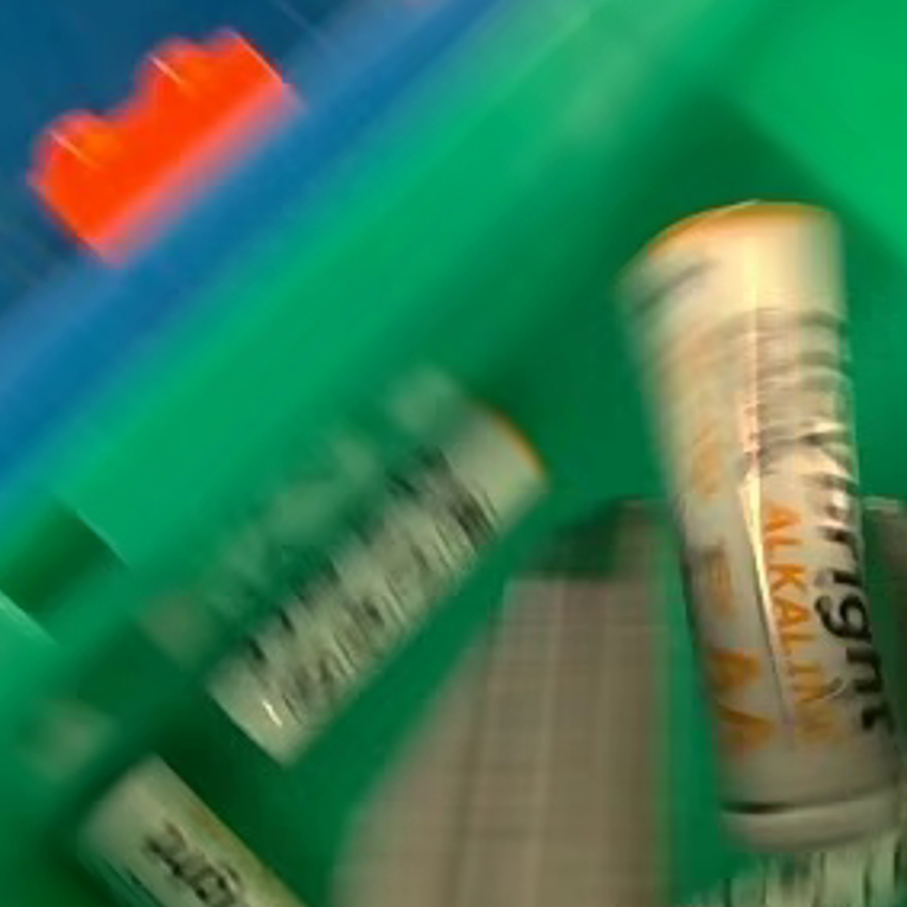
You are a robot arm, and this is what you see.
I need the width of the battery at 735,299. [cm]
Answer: 1.4 cm
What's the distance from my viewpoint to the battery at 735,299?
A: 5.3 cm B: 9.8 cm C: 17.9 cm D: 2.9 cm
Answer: B
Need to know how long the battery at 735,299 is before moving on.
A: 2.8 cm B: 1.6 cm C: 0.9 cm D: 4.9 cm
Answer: D
